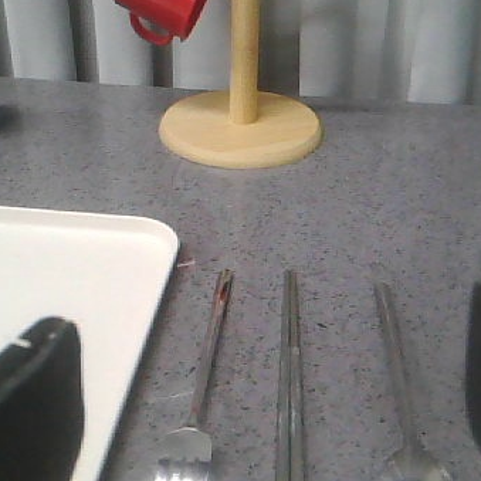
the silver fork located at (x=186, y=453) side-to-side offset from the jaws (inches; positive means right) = -1.6
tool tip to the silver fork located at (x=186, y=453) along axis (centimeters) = 15.8
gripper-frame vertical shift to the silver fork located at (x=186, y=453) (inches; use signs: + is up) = -6.4
